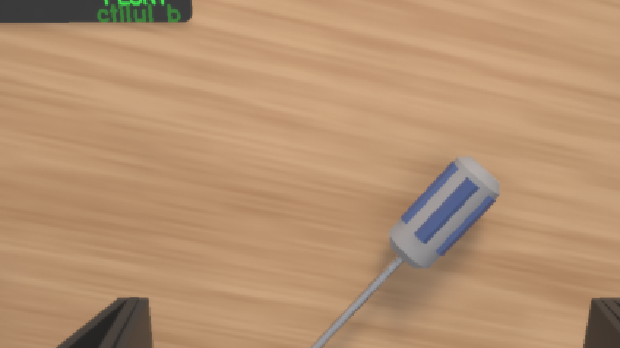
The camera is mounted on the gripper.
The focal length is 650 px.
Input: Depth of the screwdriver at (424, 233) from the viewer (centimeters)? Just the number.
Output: 21.8
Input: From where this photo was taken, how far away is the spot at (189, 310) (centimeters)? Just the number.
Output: 24.8
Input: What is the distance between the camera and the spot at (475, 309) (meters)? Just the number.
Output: 0.250
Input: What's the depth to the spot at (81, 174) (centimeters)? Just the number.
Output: 23.0
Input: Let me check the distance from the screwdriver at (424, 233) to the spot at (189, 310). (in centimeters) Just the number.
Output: 9.5
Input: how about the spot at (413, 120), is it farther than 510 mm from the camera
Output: Nope.
